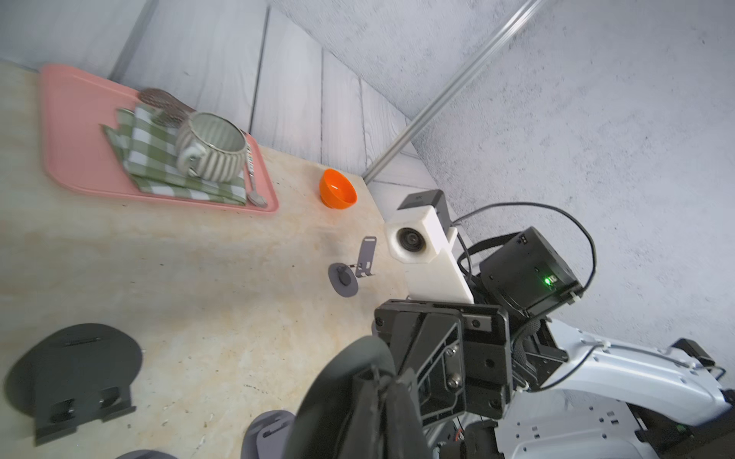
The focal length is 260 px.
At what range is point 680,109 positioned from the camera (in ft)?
1.699

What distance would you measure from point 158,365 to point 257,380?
0.116m

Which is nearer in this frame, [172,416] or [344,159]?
[172,416]

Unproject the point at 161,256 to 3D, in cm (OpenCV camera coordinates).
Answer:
(-29.4, 1.7, 35.0)

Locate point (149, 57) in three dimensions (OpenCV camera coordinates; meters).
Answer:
(-0.370, -0.285, 0.420)

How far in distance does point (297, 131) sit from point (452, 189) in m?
0.476

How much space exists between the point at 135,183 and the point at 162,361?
0.781 feet

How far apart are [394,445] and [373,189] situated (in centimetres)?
90.8

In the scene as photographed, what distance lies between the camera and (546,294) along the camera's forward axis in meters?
0.216

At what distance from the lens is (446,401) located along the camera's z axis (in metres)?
0.171

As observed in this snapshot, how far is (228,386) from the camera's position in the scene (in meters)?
0.332

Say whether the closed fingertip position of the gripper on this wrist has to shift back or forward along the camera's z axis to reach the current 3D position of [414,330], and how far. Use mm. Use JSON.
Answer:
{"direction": "forward", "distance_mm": 83}

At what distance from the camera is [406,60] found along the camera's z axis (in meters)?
0.652

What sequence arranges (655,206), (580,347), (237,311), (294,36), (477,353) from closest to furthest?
(477,353) < (580,347) < (237,311) < (294,36) < (655,206)

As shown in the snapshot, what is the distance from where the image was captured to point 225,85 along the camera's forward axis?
50.8 cm

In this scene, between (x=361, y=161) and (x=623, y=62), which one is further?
(x=361, y=161)

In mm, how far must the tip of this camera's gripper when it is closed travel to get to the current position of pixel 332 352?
410

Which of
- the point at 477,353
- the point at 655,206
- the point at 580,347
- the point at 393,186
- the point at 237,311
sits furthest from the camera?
the point at 393,186

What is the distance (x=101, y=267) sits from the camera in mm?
302

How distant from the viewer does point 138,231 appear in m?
0.346

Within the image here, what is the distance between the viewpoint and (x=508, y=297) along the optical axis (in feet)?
0.744

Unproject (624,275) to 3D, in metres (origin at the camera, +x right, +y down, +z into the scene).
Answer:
(0.556, 0.064, 0.578)

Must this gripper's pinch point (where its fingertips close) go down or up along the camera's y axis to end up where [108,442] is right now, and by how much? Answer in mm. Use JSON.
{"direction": "down", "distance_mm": 124}

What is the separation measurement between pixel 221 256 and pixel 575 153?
2.595 ft

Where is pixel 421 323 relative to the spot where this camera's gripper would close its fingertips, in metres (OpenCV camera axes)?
(0.032, 0.003, 0.089)

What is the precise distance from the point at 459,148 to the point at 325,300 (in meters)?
0.583
